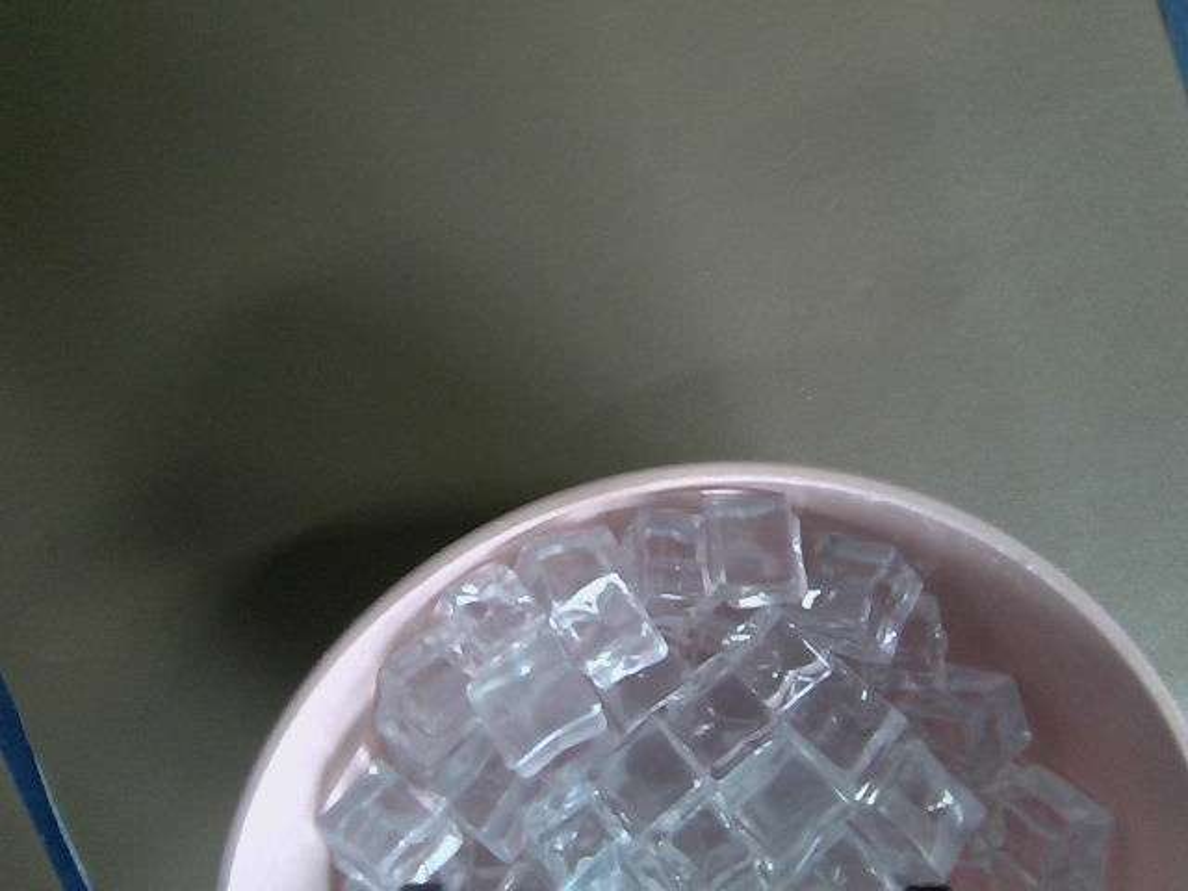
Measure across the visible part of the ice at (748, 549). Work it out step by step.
True size: about 2.2 cm
Opposite edges: (708, 554), (798, 543)
Apparent size = sqrt((798 - 708)^2 + (554 - 543)^2) = 91 px
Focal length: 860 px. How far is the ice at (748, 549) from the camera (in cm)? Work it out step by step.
Distance from the camera = focal length * true size / apparent size = 860 * 2.2 / 91 = 20.8 cm
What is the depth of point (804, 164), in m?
0.252
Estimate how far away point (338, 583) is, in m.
0.259
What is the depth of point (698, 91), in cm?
25.0
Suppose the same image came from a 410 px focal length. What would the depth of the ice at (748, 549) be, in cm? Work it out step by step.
Distance from the camera = focal length * true size / apparent size = 410 * 2.2 / 91 = 9.9 cm
